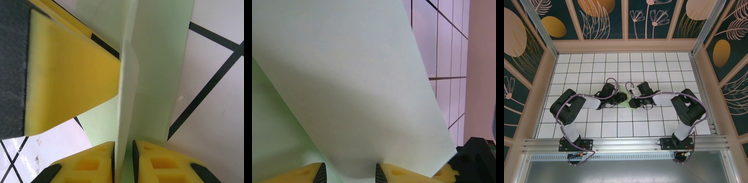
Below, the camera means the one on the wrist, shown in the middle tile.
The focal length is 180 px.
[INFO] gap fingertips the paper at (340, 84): 4.5 cm
